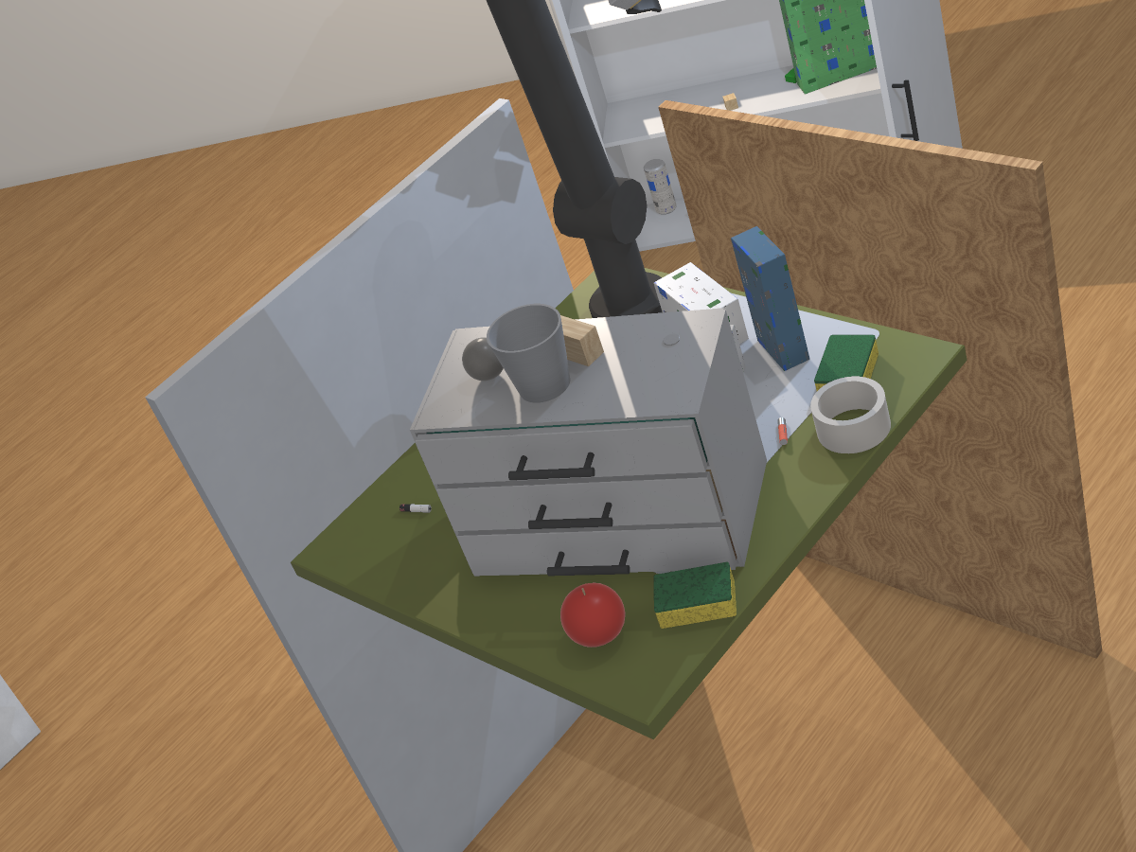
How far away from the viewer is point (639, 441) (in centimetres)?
198.1

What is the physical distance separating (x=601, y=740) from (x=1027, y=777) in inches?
29.12

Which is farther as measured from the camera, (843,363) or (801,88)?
(801,88)

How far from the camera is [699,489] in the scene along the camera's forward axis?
2012 millimetres

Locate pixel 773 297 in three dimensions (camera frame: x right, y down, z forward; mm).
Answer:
(271, -169, 2285)

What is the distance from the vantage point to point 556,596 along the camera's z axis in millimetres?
2150

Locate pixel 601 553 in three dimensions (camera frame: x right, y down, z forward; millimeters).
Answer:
(41, 156, 2125)

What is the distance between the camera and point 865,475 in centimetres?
218.7

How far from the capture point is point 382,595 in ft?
7.35

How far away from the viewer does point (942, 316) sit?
260.8 cm

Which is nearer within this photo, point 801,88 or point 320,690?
point 320,690

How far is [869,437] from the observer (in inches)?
86.08

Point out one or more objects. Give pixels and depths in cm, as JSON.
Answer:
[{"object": "ball", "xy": [481, 361], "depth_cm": 206.9}]

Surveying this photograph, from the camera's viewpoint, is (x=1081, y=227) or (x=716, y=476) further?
(x=1081, y=227)

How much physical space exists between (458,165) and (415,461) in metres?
0.46

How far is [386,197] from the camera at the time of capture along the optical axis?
248.3 cm

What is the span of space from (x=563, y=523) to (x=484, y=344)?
0.23 m

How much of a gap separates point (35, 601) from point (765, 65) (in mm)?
2062
